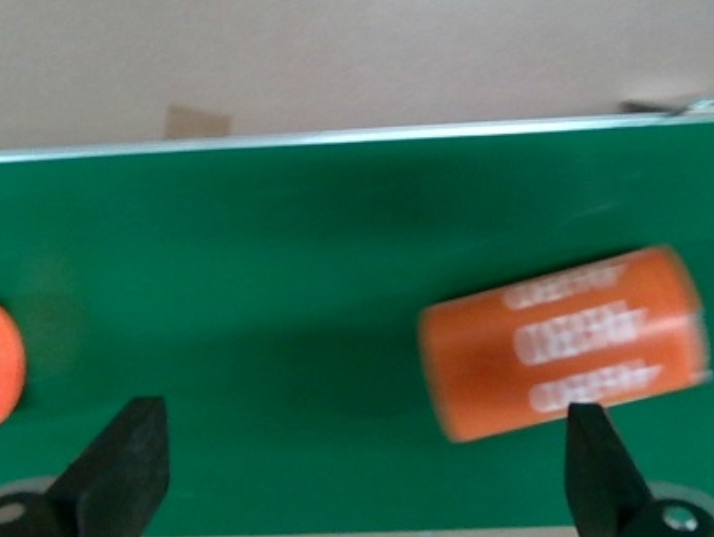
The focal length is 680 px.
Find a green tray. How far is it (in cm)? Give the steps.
Position in the image: (247, 282)
Endpoints: (407, 131), (420, 529)
Size in the image = √((420 - 407)² + (529 - 131)²) = 398 px
True size ≈ 14.8 cm
Depth = focal length × true size / size in the image = 680 × 14.8 / 398 = 25.3 cm
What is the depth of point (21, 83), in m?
0.306
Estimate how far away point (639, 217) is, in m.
0.232
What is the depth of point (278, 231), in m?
0.238
